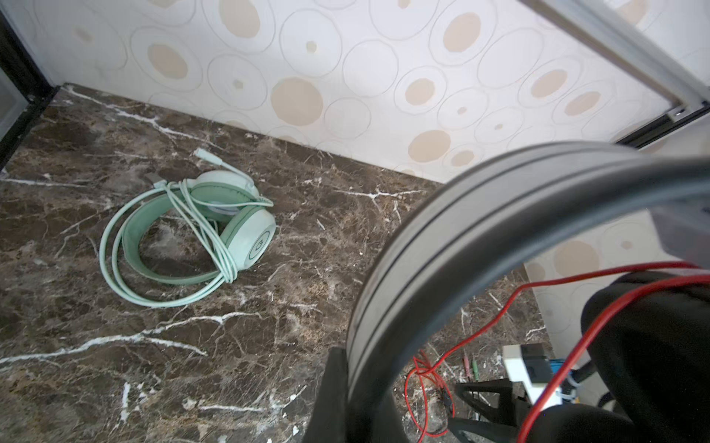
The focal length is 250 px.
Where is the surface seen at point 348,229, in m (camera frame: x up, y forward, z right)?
(-0.017, 0.546, -0.008)

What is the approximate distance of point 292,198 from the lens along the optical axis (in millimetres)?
523

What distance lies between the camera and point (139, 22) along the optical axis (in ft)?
1.245

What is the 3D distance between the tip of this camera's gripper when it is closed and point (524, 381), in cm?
31.0

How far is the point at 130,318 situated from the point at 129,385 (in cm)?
7.9

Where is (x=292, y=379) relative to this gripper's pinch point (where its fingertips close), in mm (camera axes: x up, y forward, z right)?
(-181, 296, -93)

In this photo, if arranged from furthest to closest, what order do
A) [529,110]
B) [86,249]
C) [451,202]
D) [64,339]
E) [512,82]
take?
[529,110]
[512,82]
[86,249]
[64,339]
[451,202]

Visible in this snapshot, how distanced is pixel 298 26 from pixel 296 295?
1.371ft

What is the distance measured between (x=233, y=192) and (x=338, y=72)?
27.9 centimetres

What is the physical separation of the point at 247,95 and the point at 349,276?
0.391m

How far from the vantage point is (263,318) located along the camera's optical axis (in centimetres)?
41.0

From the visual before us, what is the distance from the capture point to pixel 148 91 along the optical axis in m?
0.470

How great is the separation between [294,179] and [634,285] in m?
0.511

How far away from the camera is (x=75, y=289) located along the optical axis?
334 millimetres

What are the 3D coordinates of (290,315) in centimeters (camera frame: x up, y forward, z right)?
(-15.1, 42.8, -10.5)

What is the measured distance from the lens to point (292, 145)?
580 millimetres

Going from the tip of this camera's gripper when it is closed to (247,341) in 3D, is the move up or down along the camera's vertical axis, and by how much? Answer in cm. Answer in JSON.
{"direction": "down", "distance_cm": 12.4}

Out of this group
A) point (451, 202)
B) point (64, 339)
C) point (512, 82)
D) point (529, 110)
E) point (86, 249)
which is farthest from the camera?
point (529, 110)

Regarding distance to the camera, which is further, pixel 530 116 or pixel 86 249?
pixel 530 116

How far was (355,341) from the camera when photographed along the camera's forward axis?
73 mm

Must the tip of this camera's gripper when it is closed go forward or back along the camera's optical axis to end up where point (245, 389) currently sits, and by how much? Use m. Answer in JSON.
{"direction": "forward", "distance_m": 0.268}

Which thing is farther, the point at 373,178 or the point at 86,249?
the point at 373,178

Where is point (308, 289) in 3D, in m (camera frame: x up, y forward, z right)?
(-0.118, 0.458, -0.079)

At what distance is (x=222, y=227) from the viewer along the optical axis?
40.7 cm

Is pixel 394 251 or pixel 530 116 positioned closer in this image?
pixel 394 251

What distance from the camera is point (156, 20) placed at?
1.241ft

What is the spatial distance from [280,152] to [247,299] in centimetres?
30.3
